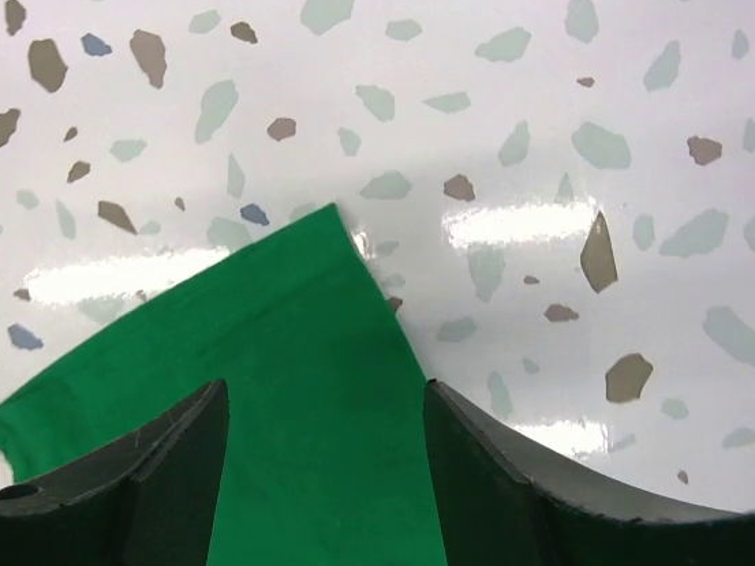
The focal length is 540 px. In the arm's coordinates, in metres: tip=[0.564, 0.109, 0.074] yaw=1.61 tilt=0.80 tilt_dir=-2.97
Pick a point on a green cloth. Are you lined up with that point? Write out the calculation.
Green cloth: at (328, 559)
Going straight down, the gripper lands at: (345, 367)
Error right in the image: about -0.007 m
Error up in the image: about -0.078 m
Image right, in the arm's axes = (cos(yaw), sin(yaw)) = (cos(1.61), sin(1.61)) = (-0.039, 0.999)
Image up, in the arm's axes = (-sin(yaw), cos(yaw)) = (-0.999, -0.039)
Move = error right * image right + error up * image up = -0.007 * (-0.039, 0.999) + (-0.078) * (-0.999, -0.039) = (0.078, -0.004) m
New position = tip + move = (0.564, 0.109) + (0.078, -0.004) = (0.642, 0.105) m
Length of the move = sqrt(0.078^2 + (-0.004)^2) = 0.078 m
Lined up (within 0.02 m)? 0.078 >= 0.02, so no
